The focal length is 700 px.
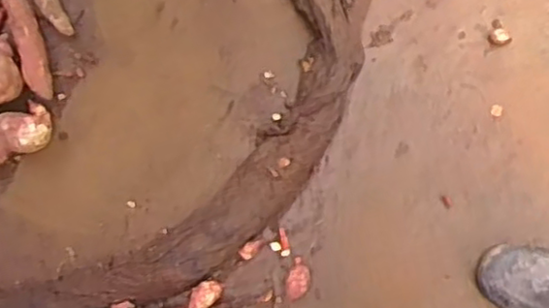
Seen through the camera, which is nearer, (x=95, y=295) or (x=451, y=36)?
(x=95, y=295)

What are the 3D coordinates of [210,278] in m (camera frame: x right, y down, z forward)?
(-0.113, 0.219, 1.241)

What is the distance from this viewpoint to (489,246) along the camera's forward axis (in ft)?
4.289

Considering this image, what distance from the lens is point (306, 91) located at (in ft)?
4.281

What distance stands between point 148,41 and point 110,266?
18.13 inches

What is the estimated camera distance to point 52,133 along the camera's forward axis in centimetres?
130.4

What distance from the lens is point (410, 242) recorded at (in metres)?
1.291

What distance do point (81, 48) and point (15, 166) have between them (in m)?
0.277

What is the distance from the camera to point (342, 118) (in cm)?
131.9

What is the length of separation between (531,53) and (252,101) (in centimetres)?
55.1

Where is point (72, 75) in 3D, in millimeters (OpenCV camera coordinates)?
(-406, -158, 1363)

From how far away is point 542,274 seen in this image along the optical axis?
1222 millimetres

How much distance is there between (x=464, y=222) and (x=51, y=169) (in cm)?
76.9

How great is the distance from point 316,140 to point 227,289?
311 millimetres

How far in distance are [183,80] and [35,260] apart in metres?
0.441

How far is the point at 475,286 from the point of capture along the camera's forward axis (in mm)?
1280

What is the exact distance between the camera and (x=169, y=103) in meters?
1.362

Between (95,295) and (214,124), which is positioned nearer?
(95,295)

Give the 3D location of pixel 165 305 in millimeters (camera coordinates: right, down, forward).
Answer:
(-196, 271, 1255)

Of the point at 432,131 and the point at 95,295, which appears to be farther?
the point at 432,131

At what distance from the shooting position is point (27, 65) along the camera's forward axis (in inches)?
52.91
